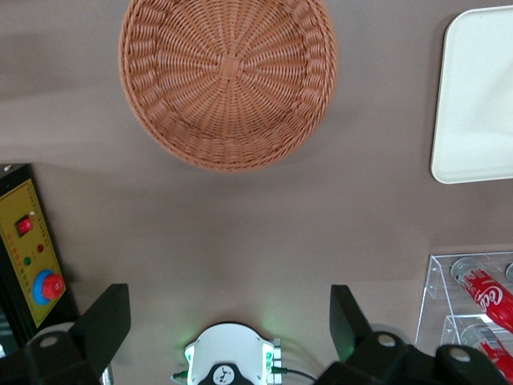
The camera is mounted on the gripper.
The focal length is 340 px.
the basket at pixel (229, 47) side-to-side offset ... left 3 cm
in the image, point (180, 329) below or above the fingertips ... below
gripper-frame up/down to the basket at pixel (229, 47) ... up 18 cm
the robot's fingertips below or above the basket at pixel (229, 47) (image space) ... below
